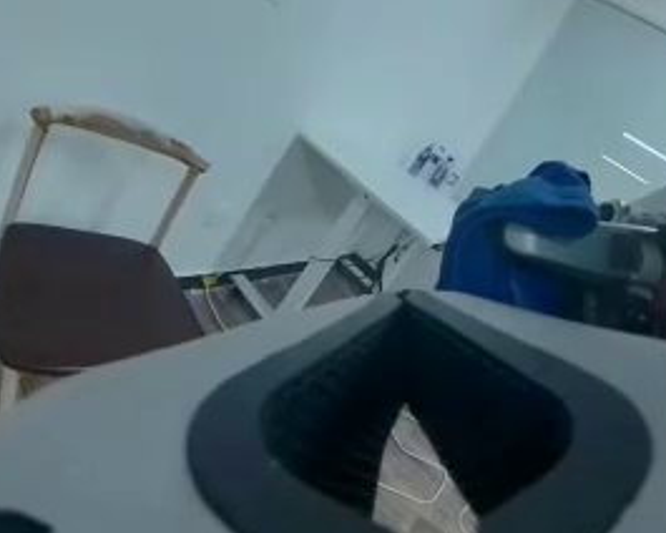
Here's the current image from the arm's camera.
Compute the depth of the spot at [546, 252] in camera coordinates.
~18.0 cm
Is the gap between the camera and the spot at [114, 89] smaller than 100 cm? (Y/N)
Y
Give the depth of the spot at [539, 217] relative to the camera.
~17.8 cm
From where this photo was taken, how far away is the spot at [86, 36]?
~62.4 cm
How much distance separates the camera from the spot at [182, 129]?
~97.2 cm
